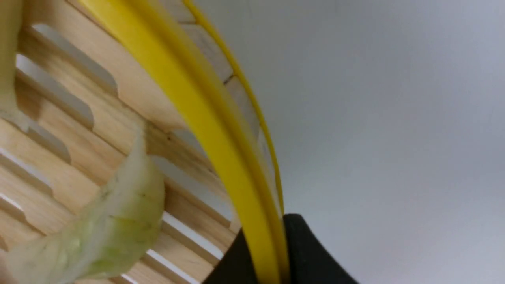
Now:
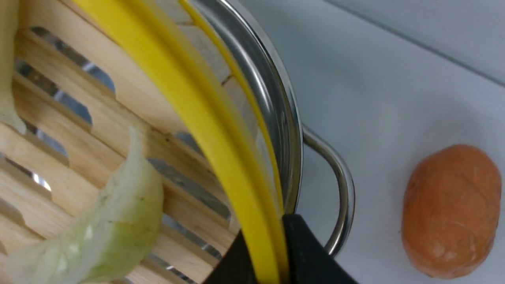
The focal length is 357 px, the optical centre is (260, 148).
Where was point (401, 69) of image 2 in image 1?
out of view
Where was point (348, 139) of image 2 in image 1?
out of view
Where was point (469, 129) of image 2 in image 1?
out of view
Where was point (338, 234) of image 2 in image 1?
out of view
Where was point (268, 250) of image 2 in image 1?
moved
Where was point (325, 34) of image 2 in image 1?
out of view
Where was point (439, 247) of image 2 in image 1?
out of view
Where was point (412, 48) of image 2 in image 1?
out of view
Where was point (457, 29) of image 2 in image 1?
out of view
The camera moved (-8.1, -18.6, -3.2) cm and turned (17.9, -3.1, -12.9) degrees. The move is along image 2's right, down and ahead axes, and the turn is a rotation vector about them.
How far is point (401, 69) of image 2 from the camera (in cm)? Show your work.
Match in image 1: out of view, so can't triangulate
Depth ≈ 29.2 cm
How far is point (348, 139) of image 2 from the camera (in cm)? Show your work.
Match in image 1: out of view, so can't triangulate
Depth ≈ 29.2 cm
